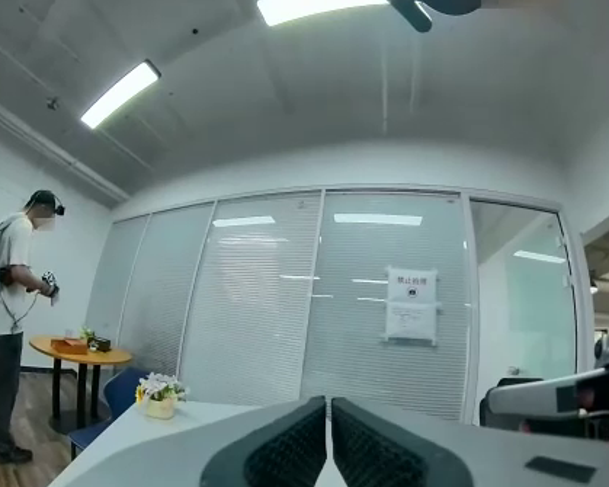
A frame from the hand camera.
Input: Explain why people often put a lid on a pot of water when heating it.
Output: A lid traps heat and steam, so the water boils faster and uses less energy.
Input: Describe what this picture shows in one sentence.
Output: A wide-angle view from above a pair of dark gripper jaws shows a room with frosted or blind-covered glass panels, a small potted bunch of flowers on a white surface, and a person in a cap standing at the left.
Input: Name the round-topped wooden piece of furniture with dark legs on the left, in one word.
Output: Table
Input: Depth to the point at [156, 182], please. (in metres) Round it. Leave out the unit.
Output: 3.0
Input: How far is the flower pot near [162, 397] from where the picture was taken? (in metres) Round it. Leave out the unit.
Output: 0.8
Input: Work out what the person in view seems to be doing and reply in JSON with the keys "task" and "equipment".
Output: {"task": "apparently operating or testing a robot remotely", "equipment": ["headset", "hand-worn or handheld controllers"]}
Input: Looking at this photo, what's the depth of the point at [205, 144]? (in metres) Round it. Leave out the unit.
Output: 2.9
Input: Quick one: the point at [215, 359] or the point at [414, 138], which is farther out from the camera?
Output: point at [414, 138]
